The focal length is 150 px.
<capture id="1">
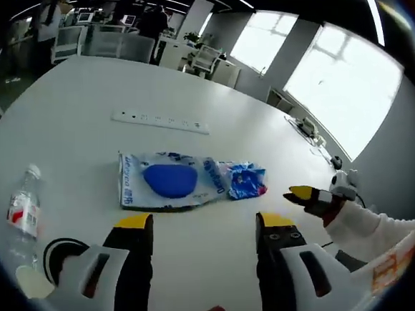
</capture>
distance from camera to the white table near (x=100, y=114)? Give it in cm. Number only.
31.3
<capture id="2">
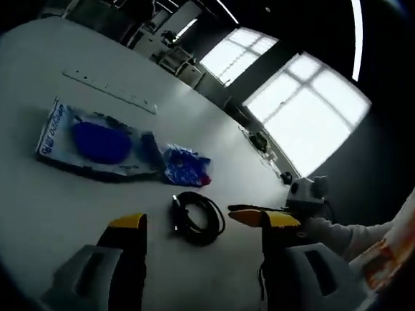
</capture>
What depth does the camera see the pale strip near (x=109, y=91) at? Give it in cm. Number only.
28.9
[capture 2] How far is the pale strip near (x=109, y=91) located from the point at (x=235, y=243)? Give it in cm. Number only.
45.9
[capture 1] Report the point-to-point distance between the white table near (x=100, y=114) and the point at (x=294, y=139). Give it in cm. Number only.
103.9
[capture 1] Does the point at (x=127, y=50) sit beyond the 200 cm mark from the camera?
No
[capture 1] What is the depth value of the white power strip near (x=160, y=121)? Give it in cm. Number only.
40.2
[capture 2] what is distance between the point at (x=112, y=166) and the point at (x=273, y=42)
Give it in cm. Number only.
389.3
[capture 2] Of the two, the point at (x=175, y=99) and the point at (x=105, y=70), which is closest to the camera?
point at (x=105, y=70)
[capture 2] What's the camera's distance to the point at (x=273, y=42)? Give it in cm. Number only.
252.7
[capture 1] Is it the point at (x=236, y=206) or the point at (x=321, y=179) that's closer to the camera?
point at (x=236, y=206)
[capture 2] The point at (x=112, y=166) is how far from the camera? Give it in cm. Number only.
18.8
